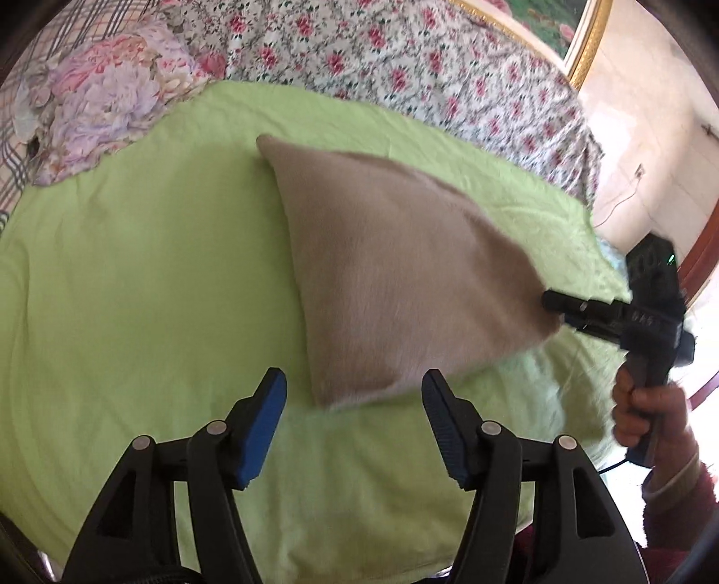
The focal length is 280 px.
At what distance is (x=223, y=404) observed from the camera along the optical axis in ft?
0.42

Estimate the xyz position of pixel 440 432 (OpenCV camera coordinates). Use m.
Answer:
(0.030, 0.047, 0.087)

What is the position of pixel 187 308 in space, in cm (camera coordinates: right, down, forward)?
(-10.8, 0.5, 15.6)

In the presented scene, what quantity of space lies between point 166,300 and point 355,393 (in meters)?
0.13

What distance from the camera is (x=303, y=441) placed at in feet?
0.43

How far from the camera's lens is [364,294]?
0.533ft

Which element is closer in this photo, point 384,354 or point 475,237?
point 384,354

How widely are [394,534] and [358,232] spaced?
0.617 ft

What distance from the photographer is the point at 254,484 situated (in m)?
0.11

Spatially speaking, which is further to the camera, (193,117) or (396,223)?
(193,117)

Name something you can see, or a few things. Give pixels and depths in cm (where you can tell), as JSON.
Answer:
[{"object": "green sheet", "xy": [134, 279], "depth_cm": 15.1}, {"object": "pastel flowered cloth", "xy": [112, 99]}, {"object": "tan fleece garment", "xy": [396, 279], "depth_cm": 17.4}, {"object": "floral quilt", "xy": [404, 59]}]

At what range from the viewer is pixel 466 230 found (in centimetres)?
24.0

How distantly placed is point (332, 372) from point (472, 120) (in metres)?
0.71

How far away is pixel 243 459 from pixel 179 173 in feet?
1.01

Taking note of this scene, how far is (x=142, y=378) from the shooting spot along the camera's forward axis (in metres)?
0.12

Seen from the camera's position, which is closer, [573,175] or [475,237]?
[475,237]

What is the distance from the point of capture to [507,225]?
44.9 centimetres

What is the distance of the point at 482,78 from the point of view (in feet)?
1.52
